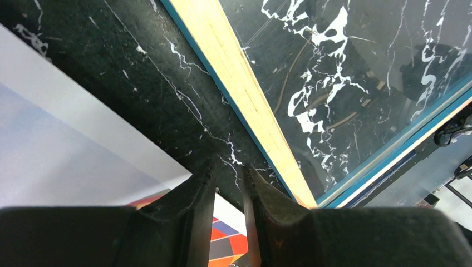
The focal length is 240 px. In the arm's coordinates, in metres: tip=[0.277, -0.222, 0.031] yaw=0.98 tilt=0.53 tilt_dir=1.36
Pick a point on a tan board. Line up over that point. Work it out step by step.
Tan board: pixel (200, 13)
Where the gripper would land: (217, 150)
Gap right in the picture ≈ -0.006 m
Gap up in the picture ≈ 0.084 m
Picture right, in the arm's axes = (cos(yaw), sin(yaw)) = (cos(0.98), sin(0.98)) = (0.557, 0.830)
Picture up, in the arm's axes = (-sin(yaw), cos(yaw)) = (-0.830, 0.557)
Move = gap right * picture right + gap up * picture up = -0.006 * (0.557, 0.830) + 0.084 * (-0.830, 0.557) = (-0.073, 0.042) m
New position = tip + move = (0.277, -0.222) + (-0.073, 0.042) = (0.204, -0.180) m
Distance to move = sqrt((-0.073)^2 + 0.042^2) = 0.084 m
Already lined up (within 0.02 m)? 0.084 >= 0.02, so no
